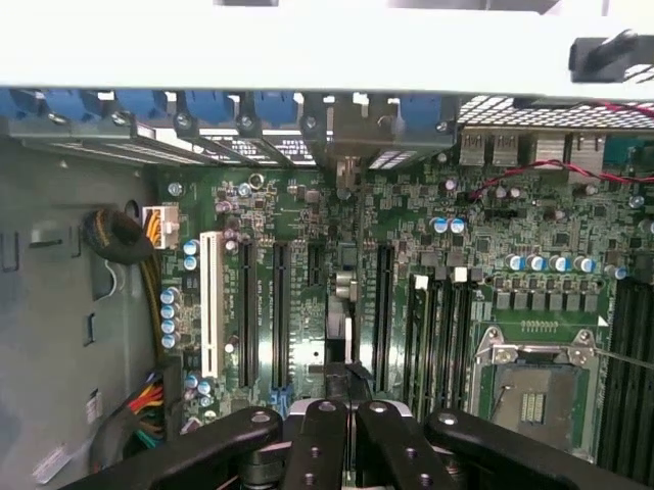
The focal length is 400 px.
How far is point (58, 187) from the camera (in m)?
0.164
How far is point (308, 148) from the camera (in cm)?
15.4
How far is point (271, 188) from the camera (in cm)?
23.8
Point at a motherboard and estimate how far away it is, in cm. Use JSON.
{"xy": [462, 275], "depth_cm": 22.3}
